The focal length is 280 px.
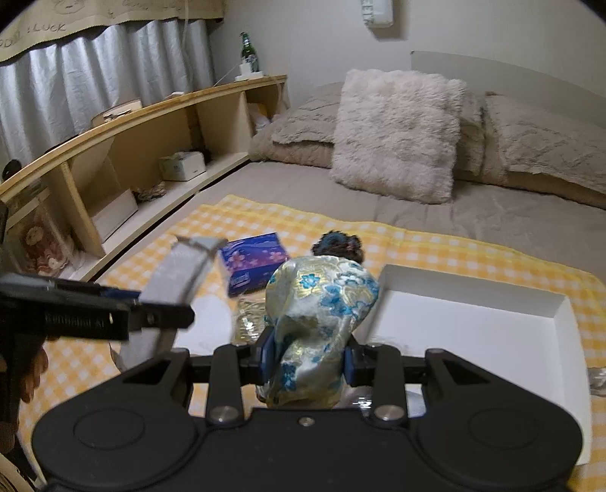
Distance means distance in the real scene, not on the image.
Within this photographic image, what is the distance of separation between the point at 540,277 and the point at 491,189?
413 millimetres

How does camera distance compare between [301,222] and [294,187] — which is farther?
[294,187]

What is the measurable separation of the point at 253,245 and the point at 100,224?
0.470 metres

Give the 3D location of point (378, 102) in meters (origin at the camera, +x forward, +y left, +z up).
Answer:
(0.657, -0.187, 0.434)

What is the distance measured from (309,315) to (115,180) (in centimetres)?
84.9

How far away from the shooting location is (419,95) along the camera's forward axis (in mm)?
602

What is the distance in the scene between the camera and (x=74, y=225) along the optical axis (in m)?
0.519

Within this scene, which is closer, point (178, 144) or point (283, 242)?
point (283, 242)

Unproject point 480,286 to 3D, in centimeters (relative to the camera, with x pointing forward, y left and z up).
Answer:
(37.4, -26.3, -3.6)

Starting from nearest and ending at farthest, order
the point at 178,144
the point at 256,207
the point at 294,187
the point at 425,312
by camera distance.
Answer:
1. the point at 425,312
2. the point at 256,207
3. the point at 294,187
4. the point at 178,144

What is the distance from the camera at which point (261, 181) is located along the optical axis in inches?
33.87

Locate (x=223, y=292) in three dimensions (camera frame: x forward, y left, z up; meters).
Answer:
(0.485, 0.153, -0.052)

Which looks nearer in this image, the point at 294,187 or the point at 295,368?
the point at 295,368

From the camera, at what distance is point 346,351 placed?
0.348 ft

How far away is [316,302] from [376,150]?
0.677m

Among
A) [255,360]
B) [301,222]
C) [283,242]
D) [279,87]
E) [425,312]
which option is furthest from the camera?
[279,87]

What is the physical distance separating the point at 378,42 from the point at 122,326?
4.157 feet

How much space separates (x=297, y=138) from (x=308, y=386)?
0.907 metres

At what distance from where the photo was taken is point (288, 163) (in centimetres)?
96.6

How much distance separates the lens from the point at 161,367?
76mm

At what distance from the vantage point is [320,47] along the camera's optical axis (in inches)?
38.14

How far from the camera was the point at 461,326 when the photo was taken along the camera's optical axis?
14.35 inches

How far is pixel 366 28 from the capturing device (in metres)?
0.845
